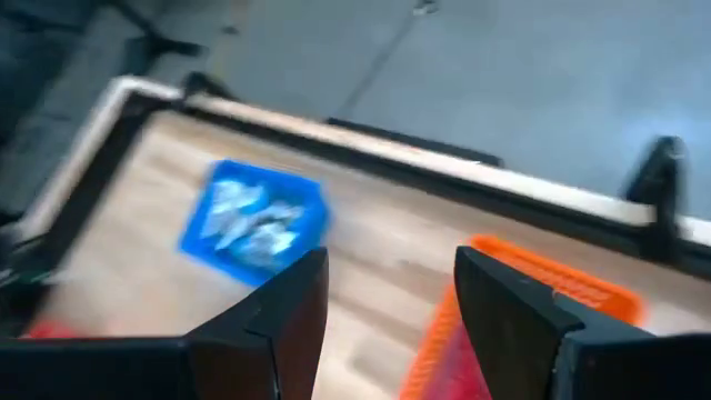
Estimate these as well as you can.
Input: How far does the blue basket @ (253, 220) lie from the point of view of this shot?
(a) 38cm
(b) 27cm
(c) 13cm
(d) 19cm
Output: (a)
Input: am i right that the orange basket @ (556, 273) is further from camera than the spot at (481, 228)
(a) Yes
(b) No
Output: (b)
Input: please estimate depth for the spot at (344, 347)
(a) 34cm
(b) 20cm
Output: (a)
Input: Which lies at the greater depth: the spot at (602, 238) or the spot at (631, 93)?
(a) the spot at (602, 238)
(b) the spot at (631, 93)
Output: (b)
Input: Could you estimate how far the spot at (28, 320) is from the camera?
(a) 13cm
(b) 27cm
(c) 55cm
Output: (c)
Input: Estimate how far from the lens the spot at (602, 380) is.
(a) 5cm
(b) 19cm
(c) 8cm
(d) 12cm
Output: (a)
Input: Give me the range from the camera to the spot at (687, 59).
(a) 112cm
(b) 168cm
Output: (a)
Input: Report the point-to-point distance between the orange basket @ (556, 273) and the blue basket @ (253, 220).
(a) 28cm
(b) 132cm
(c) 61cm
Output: (a)
